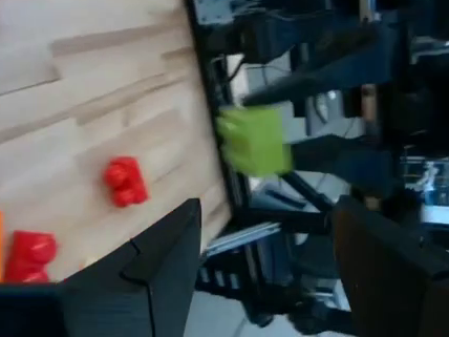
With the gripper at the image centre, which of its sides is less likely to bump the small red plastic block at column 35, row 244, right or left? Return JSON.
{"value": "right"}

If this image were rotated 180 degrees, which side of the small red plastic block at column 35, row 244 would the gripper be on, right or left? Return JSON.
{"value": "left"}

With two side-by-side cameras at this spot, which would have the bigger pixel offset between views: the small red plastic block at column 35, row 244 or the light green block at column 256, row 152? Return JSON.
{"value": "the light green block"}

